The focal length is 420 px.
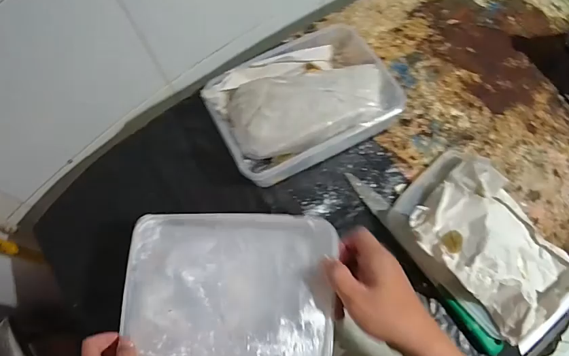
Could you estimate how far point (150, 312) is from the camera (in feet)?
1.457

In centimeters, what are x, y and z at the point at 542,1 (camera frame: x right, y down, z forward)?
(53.5, -40.1, 71.0)

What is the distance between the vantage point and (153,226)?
1.573 feet

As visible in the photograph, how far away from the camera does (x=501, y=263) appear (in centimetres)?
47.3

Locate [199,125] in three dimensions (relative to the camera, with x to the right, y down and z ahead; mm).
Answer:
(-122, -79, 604)

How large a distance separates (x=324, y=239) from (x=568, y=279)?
0.362 m

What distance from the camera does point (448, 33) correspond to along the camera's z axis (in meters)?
0.673

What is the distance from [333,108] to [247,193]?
17.0 cm

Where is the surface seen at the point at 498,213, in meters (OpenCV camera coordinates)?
(0.289, 0.037, 0.514)

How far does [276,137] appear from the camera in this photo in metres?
0.548

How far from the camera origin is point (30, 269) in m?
1.014

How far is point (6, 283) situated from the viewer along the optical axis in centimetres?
91.9

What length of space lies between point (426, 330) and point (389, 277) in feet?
0.205

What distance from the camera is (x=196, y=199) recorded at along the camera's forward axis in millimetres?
607

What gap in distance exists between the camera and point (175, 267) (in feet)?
1.502
